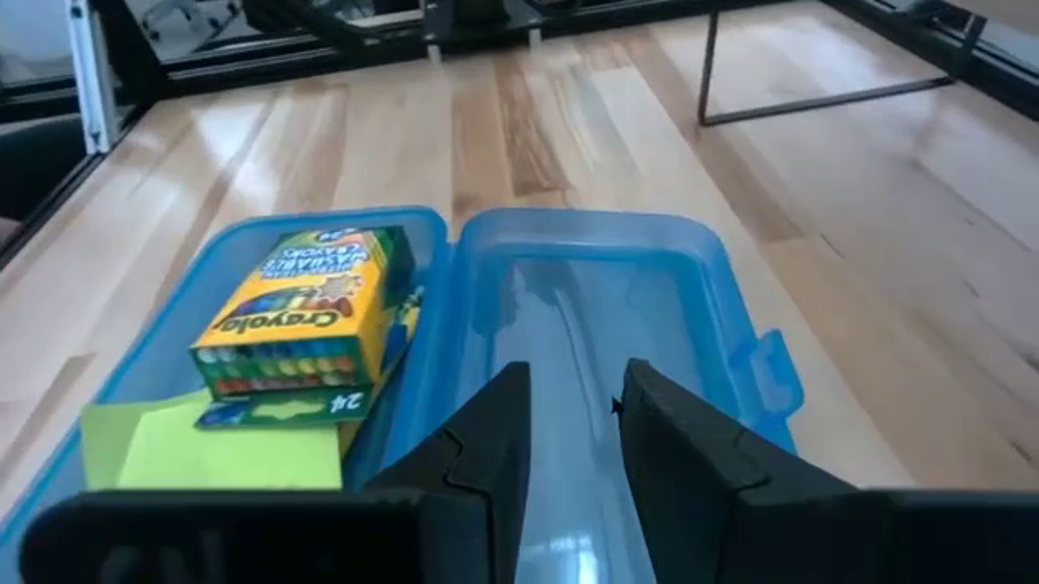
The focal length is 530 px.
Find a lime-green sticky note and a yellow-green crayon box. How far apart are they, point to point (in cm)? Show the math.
Lime-green sticky note: at (182, 456), depth ≈ 19.5 cm
Yellow-green crayon box: at (294, 338), depth ≈ 20.7 cm
Difference across the image ≈ 5.7 cm
Depth difference = 20.7 − 19.5 = 1.2 cm
Distance = √(difference across the image² + depth difference²) = √(5.7² + 1.2²) = 5.8 cm
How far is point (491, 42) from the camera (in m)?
0.555
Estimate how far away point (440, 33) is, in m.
0.546
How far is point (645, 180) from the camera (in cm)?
35.8
